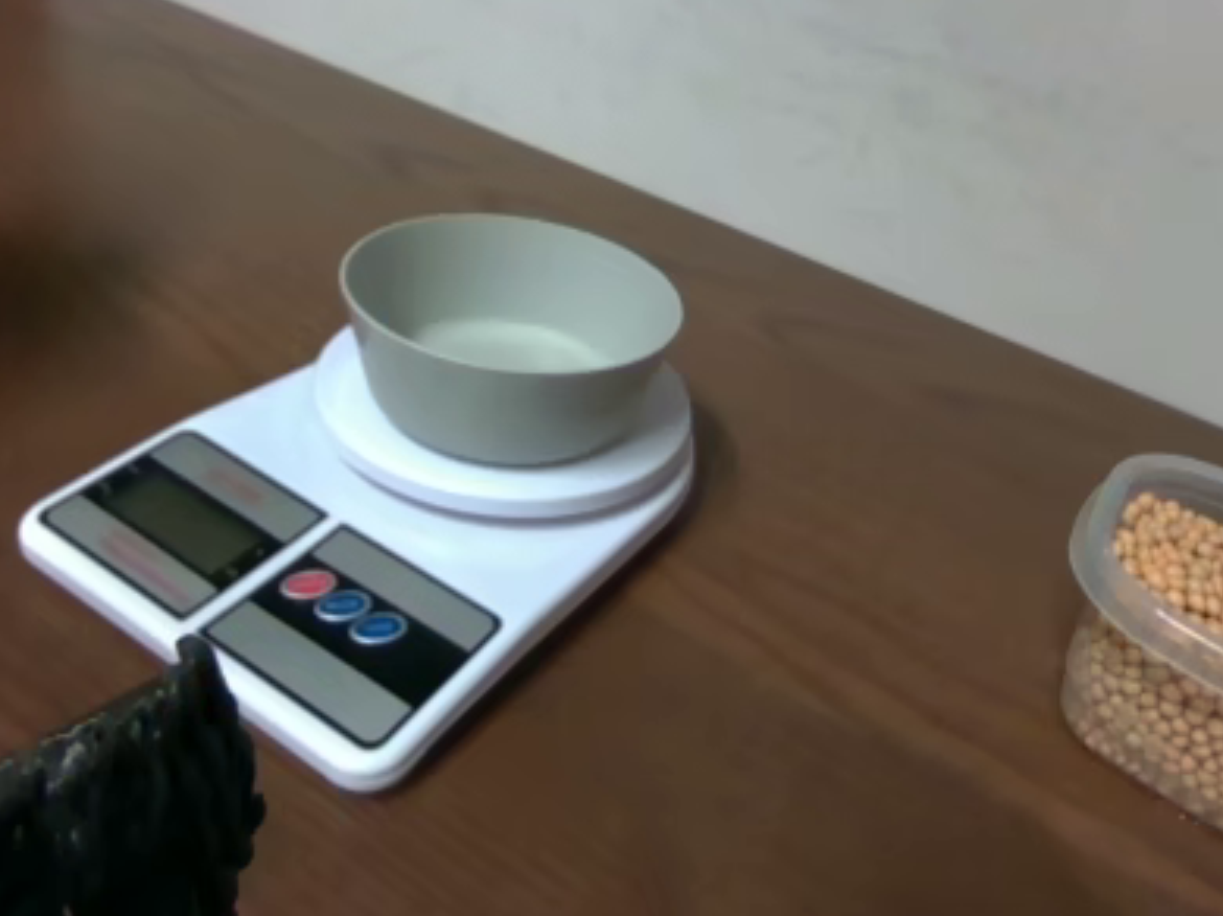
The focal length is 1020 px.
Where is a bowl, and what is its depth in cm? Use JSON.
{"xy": [512, 318], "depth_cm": 41.5}
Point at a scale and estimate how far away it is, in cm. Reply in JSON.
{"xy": [374, 563], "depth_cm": 32.1}
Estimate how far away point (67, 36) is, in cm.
75.2
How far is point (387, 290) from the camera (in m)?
0.377
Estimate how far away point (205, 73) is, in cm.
73.7
